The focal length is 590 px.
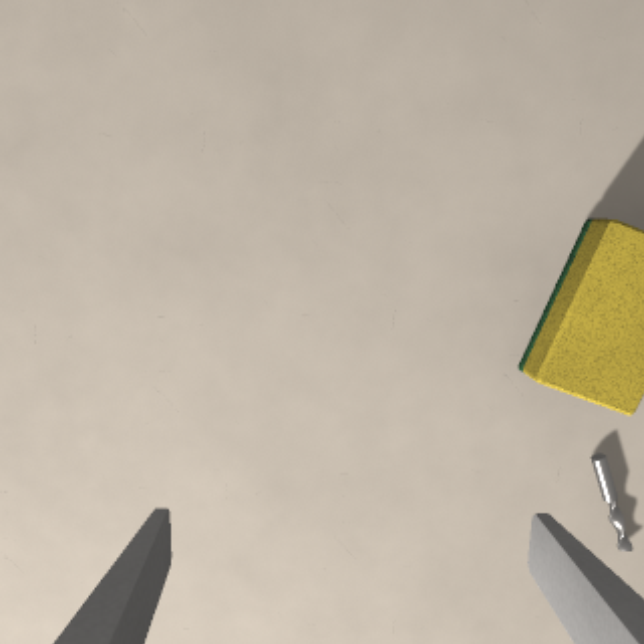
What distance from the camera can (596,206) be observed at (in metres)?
0.35

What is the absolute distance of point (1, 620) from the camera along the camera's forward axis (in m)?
0.38

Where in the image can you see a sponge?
(612, 314)

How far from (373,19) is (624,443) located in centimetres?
30.0

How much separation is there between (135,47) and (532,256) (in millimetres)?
254

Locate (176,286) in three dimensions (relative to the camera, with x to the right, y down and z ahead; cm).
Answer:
(-8.6, -2.0, 34.1)

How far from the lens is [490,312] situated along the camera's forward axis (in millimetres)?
362

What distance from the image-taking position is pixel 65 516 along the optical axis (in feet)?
1.20

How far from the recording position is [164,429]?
358 mm

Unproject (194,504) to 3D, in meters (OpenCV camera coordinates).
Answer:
(-0.082, 0.116, 0.370)

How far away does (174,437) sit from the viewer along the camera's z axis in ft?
1.18

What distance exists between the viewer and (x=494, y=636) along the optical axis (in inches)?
16.14

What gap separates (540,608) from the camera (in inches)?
16.08
